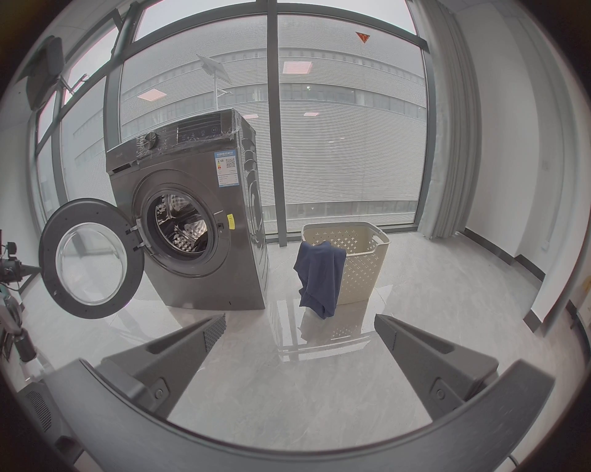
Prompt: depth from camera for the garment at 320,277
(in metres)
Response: Approx. 0.581 metres.

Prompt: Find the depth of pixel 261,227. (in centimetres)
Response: Approx. 82.5 centimetres.

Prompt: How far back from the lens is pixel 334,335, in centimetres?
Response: Approx. 60.8 centimetres.

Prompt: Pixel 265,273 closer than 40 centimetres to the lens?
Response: No.

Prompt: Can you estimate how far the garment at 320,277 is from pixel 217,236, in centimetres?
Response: Approx. 40.9 centimetres.

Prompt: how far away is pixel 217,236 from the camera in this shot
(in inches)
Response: Approx. 21.4 inches.

